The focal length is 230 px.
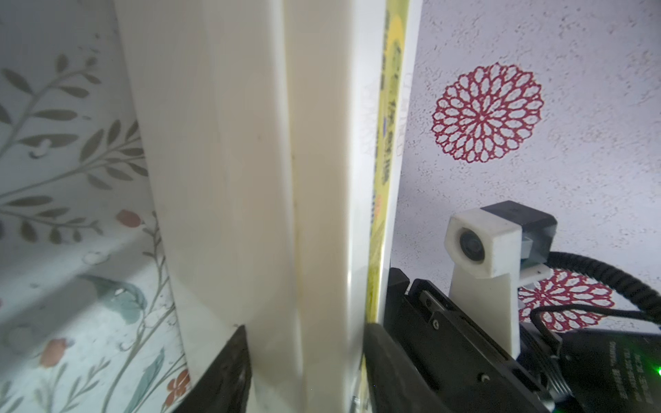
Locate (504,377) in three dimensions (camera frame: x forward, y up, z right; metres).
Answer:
(0.122, -0.086, 0.102)

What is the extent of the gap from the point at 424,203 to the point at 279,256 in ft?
1.896

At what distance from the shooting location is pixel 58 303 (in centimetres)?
8.4

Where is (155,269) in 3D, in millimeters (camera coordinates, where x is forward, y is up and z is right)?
(111, -29, -76)

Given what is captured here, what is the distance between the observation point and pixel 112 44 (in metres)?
0.087

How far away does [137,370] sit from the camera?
110 mm

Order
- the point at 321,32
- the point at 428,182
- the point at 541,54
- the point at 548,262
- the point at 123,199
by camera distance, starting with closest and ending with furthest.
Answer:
the point at 321,32, the point at 123,199, the point at 548,262, the point at 541,54, the point at 428,182

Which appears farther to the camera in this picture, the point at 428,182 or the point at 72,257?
the point at 428,182

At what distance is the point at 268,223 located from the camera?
62 millimetres

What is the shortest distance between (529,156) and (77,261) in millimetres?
617

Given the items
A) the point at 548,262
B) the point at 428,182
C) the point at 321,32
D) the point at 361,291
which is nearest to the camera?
the point at 321,32

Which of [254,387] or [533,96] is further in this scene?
[533,96]

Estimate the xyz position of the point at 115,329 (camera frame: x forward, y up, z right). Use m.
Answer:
(0.100, -0.051, -0.086)

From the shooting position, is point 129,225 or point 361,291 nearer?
point 361,291

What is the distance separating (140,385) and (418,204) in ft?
1.923

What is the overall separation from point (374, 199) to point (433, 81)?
51.7 cm

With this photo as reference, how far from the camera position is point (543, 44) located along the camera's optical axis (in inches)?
14.63

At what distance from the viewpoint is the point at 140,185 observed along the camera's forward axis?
0.332 ft

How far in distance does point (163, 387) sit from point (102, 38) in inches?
6.05

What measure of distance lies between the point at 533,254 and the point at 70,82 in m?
0.224

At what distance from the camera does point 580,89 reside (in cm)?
37.1

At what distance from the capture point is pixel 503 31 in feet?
1.273

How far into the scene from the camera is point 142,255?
0.106m
